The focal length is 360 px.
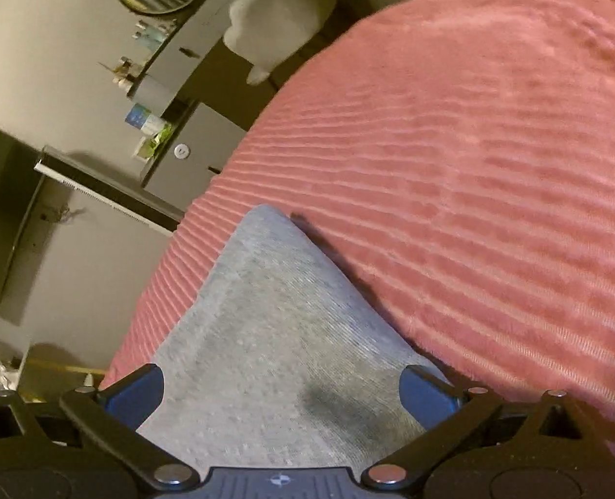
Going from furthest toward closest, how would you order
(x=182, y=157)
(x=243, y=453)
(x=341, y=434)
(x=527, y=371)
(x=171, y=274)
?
(x=182, y=157)
(x=171, y=274)
(x=243, y=453)
(x=341, y=434)
(x=527, y=371)

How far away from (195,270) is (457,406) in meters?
0.411

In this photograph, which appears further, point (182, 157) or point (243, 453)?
point (182, 157)

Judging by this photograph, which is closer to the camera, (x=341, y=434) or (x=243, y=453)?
(x=341, y=434)

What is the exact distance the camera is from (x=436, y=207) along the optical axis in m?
0.193

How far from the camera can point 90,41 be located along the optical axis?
1.301 meters

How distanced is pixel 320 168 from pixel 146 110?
148.0 cm

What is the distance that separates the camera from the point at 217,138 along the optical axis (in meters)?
1.363

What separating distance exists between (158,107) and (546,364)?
60.12 inches

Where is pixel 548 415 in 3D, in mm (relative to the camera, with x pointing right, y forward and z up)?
(60, 67, -38)

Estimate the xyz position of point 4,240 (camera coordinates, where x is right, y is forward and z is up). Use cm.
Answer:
(-154.4, 138.8, 8.6)

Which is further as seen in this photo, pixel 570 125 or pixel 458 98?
pixel 458 98

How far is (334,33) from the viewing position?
1317 mm

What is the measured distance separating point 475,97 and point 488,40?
0.068 meters

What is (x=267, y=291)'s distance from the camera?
9.40 inches

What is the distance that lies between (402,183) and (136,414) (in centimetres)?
19.6

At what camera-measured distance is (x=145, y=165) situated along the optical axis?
1.515 m

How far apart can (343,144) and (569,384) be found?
26.7 centimetres

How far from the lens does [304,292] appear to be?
8.33 inches

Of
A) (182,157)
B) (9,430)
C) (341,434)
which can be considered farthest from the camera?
(182,157)

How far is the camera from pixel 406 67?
0.961ft

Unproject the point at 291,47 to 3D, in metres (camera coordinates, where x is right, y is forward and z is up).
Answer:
(-0.044, 1.175, 0.734)

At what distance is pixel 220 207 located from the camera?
1.554ft
